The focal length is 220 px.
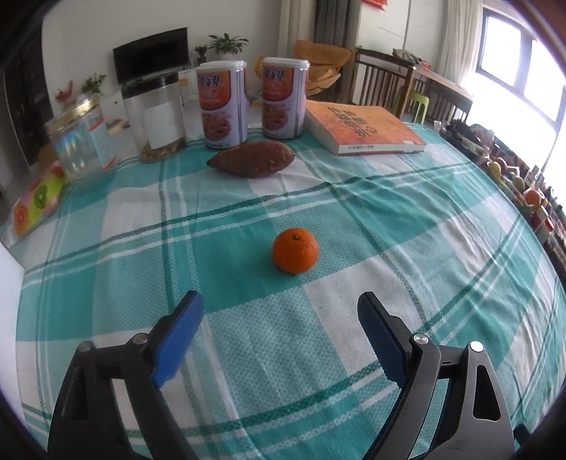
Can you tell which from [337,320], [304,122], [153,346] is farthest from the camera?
[304,122]

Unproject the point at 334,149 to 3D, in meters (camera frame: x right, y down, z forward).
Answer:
(0.073, -0.112, 0.270)

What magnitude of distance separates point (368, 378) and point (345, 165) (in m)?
0.24

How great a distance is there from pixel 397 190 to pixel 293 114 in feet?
0.56

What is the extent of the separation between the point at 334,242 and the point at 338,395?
0.398 ft

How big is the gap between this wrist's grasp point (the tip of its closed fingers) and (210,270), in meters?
0.06

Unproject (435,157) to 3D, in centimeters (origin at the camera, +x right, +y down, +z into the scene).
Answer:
(29.3, -14.4, 31.8)

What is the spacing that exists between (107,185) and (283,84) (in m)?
0.27

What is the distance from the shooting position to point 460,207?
0.747ft

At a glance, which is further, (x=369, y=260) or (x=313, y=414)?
(x=369, y=260)

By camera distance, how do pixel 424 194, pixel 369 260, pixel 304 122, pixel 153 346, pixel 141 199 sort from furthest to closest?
pixel 304 122
pixel 424 194
pixel 141 199
pixel 369 260
pixel 153 346

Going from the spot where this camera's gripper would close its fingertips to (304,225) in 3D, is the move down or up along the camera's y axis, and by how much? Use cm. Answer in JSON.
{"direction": "up", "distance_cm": 4.2}

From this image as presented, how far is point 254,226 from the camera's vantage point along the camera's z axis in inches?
7.43

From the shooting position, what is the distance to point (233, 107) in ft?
0.76

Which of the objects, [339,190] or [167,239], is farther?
[339,190]

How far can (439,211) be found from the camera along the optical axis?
217 millimetres

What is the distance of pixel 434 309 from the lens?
5.56 inches

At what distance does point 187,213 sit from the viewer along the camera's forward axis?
195 millimetres

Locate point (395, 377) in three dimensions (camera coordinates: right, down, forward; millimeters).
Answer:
(45, 56, 63)

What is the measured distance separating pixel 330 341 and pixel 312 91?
5.606ft

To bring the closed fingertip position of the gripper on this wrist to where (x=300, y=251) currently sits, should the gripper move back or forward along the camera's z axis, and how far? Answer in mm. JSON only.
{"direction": "forward", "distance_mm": 20}

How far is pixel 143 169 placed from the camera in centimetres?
24.4

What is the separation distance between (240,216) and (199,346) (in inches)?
4.62

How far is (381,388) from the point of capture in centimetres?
10.6

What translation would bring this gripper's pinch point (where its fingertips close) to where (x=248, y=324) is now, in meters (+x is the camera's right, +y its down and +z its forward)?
(-0.021, 0.025, 0.004)

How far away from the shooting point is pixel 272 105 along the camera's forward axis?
260mm

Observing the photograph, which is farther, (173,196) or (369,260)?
(173,196)
